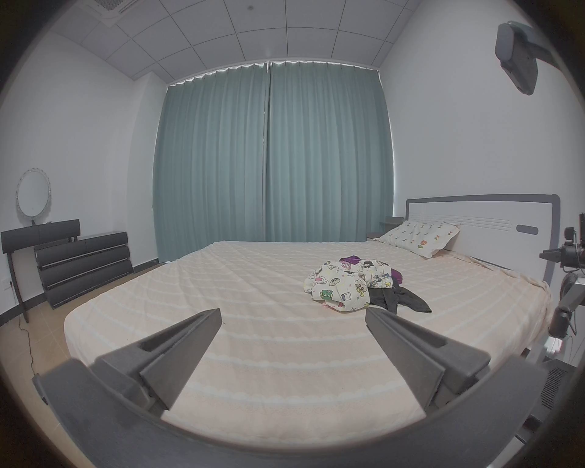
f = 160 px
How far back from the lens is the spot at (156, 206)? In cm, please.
181.6
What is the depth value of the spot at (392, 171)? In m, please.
1.727
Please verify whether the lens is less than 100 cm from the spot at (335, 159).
Nope.
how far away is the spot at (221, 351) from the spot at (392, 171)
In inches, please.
90.4
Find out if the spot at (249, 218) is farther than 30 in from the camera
Yep.
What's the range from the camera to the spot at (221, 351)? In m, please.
0.267
